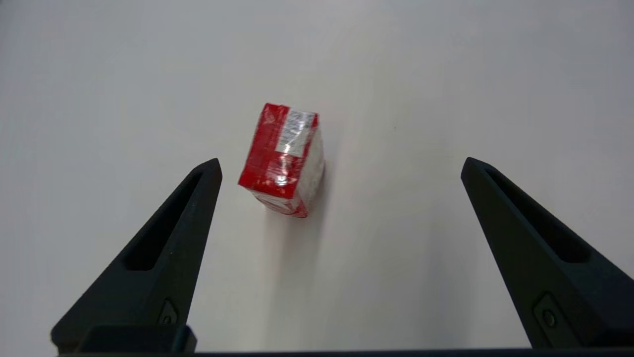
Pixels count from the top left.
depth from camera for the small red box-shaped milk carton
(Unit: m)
0.162 m
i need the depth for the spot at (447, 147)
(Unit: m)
0.246 m
